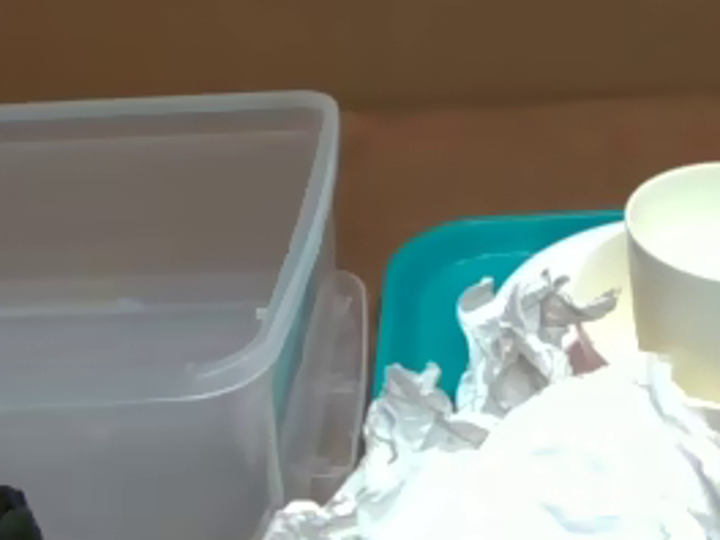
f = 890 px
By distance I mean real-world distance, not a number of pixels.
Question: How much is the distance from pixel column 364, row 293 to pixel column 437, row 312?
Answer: Around 3.6 cm.

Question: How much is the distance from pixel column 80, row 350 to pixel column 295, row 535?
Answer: Around 18.3 cm.

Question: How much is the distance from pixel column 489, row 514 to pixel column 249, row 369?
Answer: Around 8.6 cm.

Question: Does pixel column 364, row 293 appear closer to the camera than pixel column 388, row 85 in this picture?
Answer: Yes.

